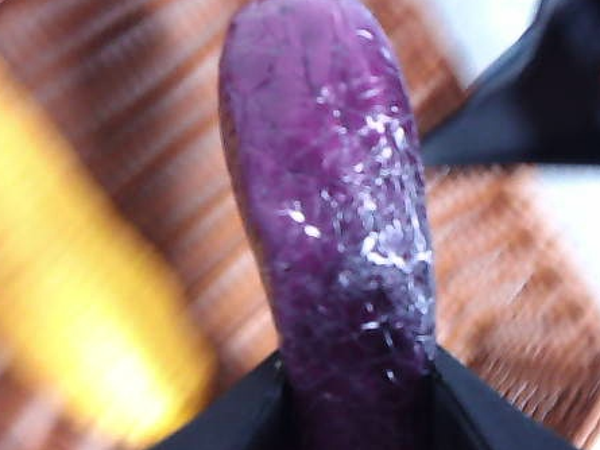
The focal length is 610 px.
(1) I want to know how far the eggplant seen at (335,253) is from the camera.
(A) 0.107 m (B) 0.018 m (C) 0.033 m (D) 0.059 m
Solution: (A) 0.107 m
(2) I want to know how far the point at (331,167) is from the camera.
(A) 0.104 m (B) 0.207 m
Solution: (A) 0.104 m
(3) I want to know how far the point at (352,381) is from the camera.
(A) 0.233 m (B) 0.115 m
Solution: (B) 0.115 m
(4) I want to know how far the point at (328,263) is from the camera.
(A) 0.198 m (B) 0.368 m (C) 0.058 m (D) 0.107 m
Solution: (D) 0.107 m
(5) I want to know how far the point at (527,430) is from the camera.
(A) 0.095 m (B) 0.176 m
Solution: (A) 0.095 m
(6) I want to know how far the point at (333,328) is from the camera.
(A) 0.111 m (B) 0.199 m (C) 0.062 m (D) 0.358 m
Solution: (A) 0.111 m
